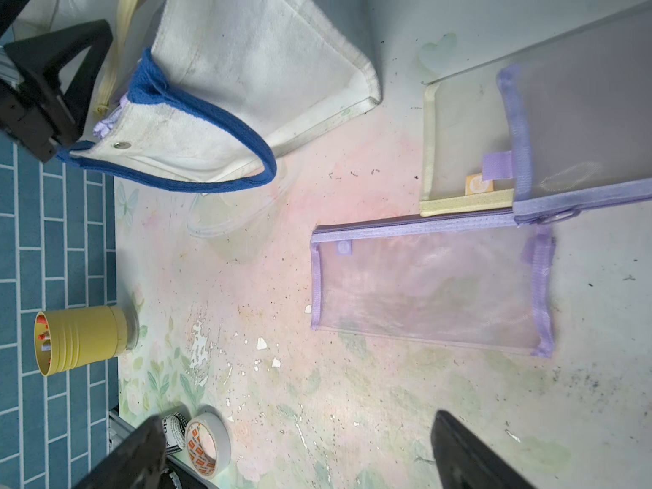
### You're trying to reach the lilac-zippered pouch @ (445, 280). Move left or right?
right

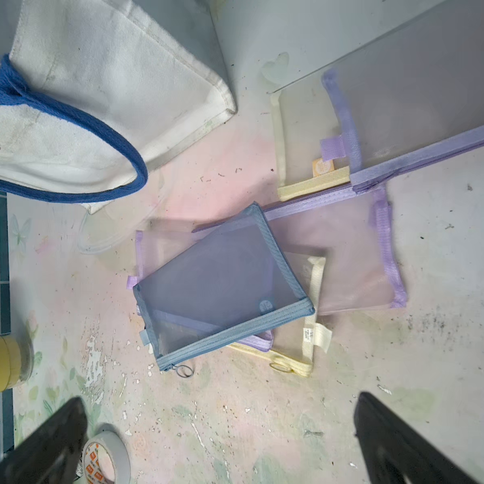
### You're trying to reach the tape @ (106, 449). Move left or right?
left

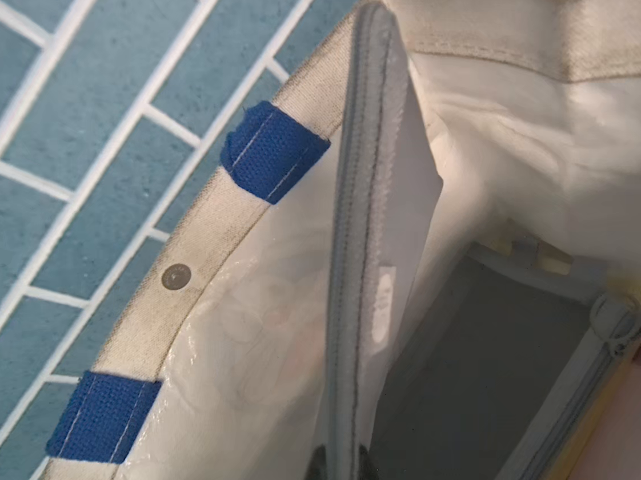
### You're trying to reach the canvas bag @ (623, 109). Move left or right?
right

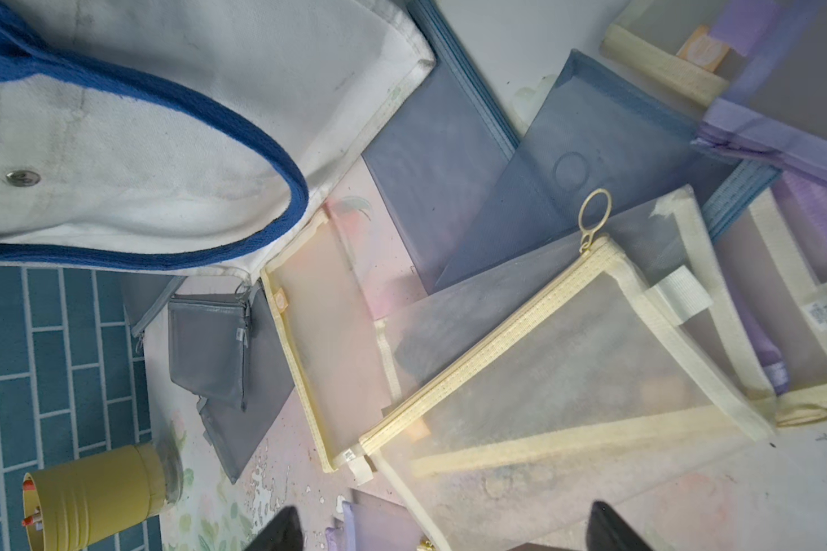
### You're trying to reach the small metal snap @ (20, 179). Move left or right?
left

